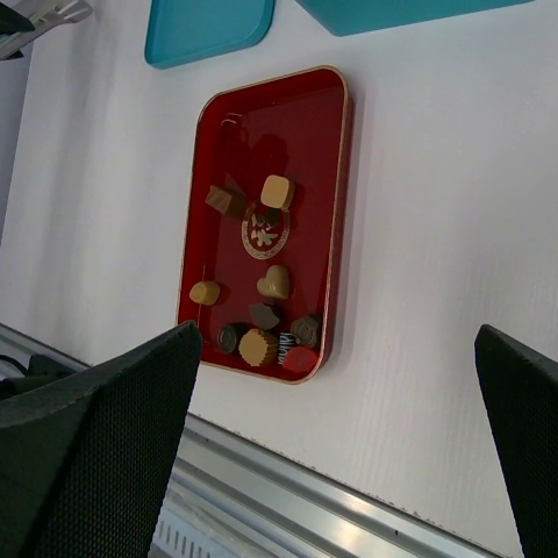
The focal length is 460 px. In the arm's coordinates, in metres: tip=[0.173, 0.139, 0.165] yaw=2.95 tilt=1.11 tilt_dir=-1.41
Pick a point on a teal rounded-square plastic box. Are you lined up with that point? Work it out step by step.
Teal rounded-square plastic box: pixel (357, 22)
Where the gripper would land if lowered straight down: (486, 335)
Gap right in the image ≈ -0.081 m
Gap up in the image ≈ 0.229 m
Image right, in the arm's axes = (cos(yaw), sin(yaw)) = (cos(2.95), sin(2.95)) = (-0.982, 0.190)
Image up, in the arm's axes = (-sin(yaw), cos(yaw)) = (-0.190, -0.982)
Move = gap right × image right + gap up × image up = -0.081 × (-0.982, 0.190) + 0.229 × (-0.190, -0.982) = (0.036, -0.240) m
Goal = tip + move = (0.173, 0.139) + (0.036, -0.240) = (0.209, -0.101) m
Distance to move = √(0.036² + (-0.240)²) = 0.243 m
Lined up (within 0.02 m)? 0.243 ≥ 0.02, so no
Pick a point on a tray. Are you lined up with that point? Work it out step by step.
Tray: pixel (285, 127)
Where the gripper would land if lowered straight down: (486, 335)
Gap right in the image ≈ -0.163 m
Gap up in the image ≈ 0.174 m
Image right, in the arm's axes = (cos(yaw), sin(yaw)) = (cos(2.95), sin(2.95)) = (-0.982, 0.190)
Image up, in the arm's axes = (-sin(yaw), cos(yaw)) = (-0.190, -0.982)
Move = gap right × image right + gap up × image up = -0.163 × (-0.982, 0.190) + 0.174 × (-0.190, -0.982) = (0.127, -0.202) m
Goal = tip + move = (0.173, 0.139) + (0.127, -0.202) = (0.300, -0.063) m
Distance to move = √(0.127² + (-0.202)²) = 0.239 m
Lined up (within 0.02 m)? 0.239 ≥ 0.02, so no
